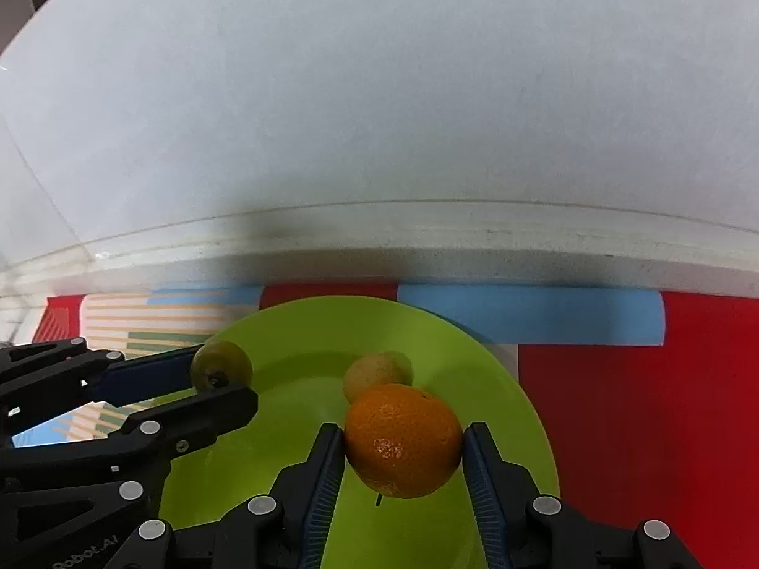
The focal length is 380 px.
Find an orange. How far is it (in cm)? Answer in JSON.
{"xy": [404, 441], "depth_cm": 10.4}
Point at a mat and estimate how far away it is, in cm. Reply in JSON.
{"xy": [646, 450], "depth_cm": 15.6}
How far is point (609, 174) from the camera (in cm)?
15.6
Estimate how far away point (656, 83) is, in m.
0.110
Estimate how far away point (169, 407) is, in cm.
10.9
